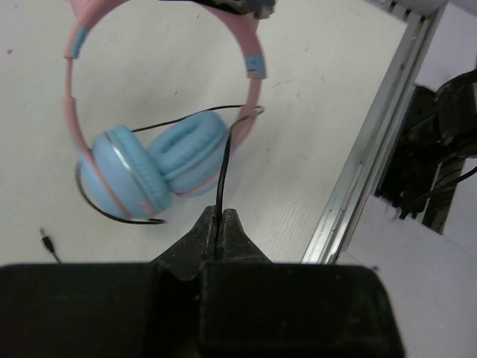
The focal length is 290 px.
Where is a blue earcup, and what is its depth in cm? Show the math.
Pixel: (186, 153)
Opposite edges: (178, 124), (210, 178)
Size in the image = √((210 - 178)² + (178 - 124)²) = 63 px
Real size ≈ 5.7 cm
Depth = focal length × real size / size in the image = 290 × 5.7 / 63 = 26.2 cm
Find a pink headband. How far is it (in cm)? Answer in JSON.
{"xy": [247, 29], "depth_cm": 24.4}
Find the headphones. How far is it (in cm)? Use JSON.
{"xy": [133, 179], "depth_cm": 22.3}
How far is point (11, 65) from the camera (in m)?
0.39
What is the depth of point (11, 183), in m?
0.35
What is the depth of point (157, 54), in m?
0.42
